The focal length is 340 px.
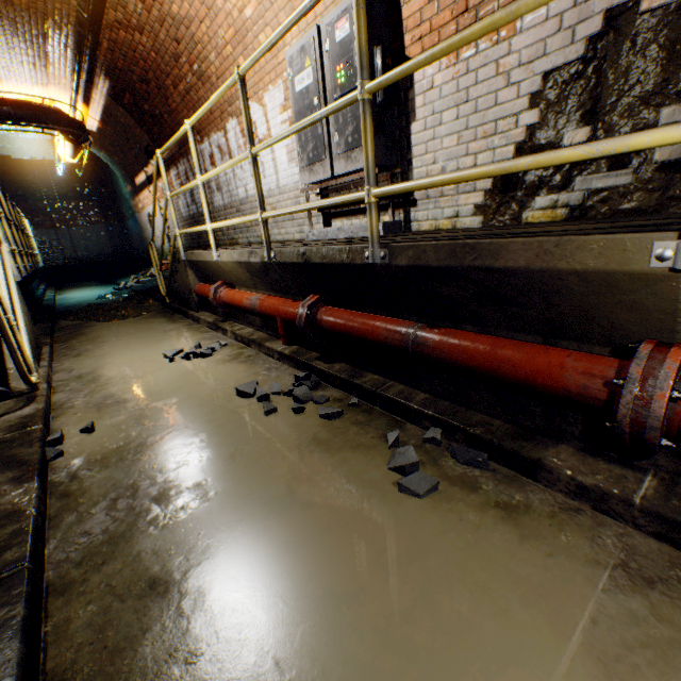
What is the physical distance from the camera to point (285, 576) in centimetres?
115

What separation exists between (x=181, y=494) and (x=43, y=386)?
2044mm

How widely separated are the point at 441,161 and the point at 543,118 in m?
0.81

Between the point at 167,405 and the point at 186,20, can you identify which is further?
the point at 186,20

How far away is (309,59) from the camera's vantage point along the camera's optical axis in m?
3.36

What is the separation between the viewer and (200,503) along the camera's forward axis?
1.51 meters

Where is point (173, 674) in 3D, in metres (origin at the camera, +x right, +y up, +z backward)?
(-0.45, -0.90, -0.92)

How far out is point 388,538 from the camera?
1.25m

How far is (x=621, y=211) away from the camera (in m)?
2.10

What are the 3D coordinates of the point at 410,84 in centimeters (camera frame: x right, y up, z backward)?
(60, 221, -294)

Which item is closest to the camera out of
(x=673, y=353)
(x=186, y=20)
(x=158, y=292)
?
(x=673, y=353)

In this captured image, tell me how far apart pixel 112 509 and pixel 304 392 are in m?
1.20

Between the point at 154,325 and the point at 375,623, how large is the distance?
5095mm

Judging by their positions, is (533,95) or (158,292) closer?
(533,95)

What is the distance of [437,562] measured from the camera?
45.1 inches

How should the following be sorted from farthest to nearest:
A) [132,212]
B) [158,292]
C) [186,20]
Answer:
[132,212] → [158,292] → [186,20]

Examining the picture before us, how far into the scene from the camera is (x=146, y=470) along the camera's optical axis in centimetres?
177

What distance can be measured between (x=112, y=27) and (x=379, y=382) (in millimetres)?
7434

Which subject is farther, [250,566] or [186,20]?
[186,20]

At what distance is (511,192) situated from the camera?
256cm

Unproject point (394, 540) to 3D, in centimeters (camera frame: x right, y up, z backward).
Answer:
(20, -73, -124)

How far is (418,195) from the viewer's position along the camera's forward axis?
3.19m

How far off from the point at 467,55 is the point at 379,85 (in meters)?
1.55
